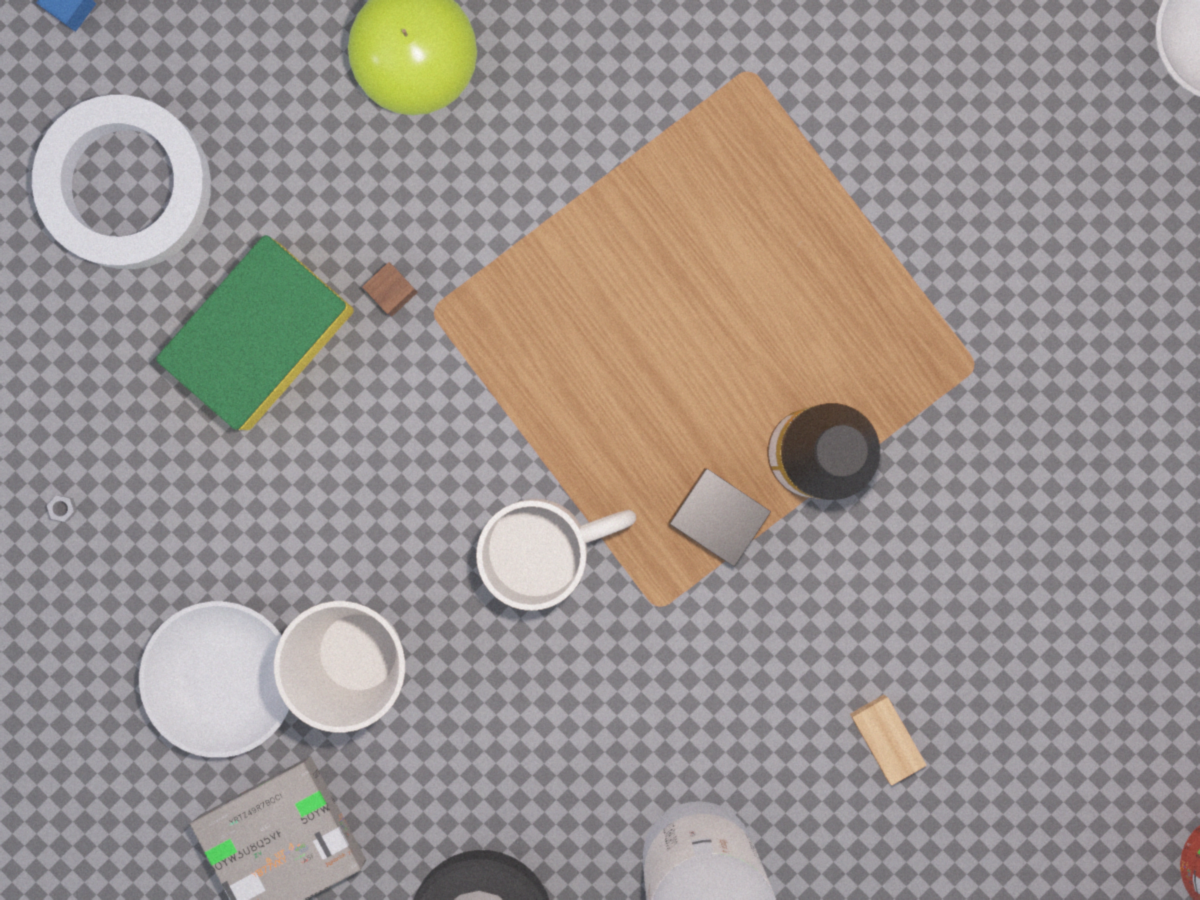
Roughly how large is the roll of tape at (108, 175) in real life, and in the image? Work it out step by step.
Physical size ≈ 11.8 cm
Edges: (38, 148), (204, 214)
Apparent size = √((204 - 38)² + (214 - 148)²) = 179 px
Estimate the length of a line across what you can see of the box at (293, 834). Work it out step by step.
Physical size ≈ 8.9 cm
Edges: (218, 875), (339, 810)
Apparent size = √((339 - 218)² + (875 - 810)²) = 137 px
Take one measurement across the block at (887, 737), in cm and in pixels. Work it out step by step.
Physical size ≈ 5.5 cm
Edges: (868, 704), (908, 775)
Apparent size = √((908 - 868)² + (775 - 704)²) = 81 px
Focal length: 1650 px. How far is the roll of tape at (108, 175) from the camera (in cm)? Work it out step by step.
Depth = focal length · physical size / apparent size = 1650 · 11.8 / 179 = 108.8 cm
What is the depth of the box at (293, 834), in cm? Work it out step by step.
Depth = focal length · physical size / apparent size = 1650 · 8.9 / 137 = 107.2 cm
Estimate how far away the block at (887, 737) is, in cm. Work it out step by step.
Depth = focal length · physical size / apparent size = 1650 · 5.5 / 81 = 112.0 cm
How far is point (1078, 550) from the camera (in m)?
1.120
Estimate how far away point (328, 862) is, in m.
1.090
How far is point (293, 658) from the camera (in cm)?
106.1
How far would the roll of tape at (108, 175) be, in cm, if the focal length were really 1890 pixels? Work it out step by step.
Depth = focal length · physical size / apparent size = 1890 · 11.8 / 179 = 124.6 cm
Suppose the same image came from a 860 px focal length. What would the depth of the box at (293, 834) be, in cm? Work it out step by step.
Depth = focal length · physical size / apparent size = 860 · 8.9 / 137 = 55.9 cm
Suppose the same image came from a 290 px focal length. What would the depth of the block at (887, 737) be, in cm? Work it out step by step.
Depth = focal length · physical size / apparent size = 290 · 5.5 / 81 = 19.7 cm
